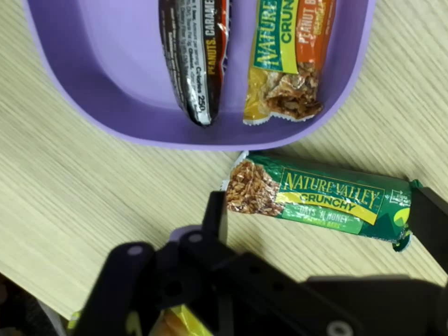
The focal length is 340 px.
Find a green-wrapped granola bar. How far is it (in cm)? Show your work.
Position in the image: (352, 202)
Endpoints: (313, 224), (325, 166)
Apparent size = √((325 - 313)² + (224 - 166)²) = 59 px
Real size ≈ 4.0 cm
Depth = focal length × real size / apparent size = 340 × 4.0 / 59 = 23.1 cm
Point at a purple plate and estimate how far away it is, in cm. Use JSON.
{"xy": [96, 36], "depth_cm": 21.5}
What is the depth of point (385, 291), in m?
0.09
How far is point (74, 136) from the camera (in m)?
0.25
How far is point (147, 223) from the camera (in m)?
0.28
